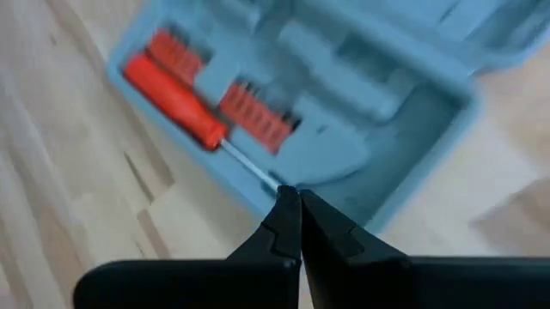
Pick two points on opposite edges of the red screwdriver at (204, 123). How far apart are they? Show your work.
Actual size ≈ 1.9 cm
Edges: (194, 136), (212, 114)
Size in the image = √((212 - 194)² + (136 - 114)²) = 28 px
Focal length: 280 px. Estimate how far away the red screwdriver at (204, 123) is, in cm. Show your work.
Distance from the camera = focal length × actual size / size in the image = 280 × 1.9 / 28 = 19.0 cm
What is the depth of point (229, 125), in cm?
17.9
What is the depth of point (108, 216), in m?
0.208
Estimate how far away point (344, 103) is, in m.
0.158
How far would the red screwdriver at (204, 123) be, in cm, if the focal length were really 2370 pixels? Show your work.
Distance from the camera = focal length × actual size / size in the image = 2370 × 1.9 / 28 = 160.8 cm
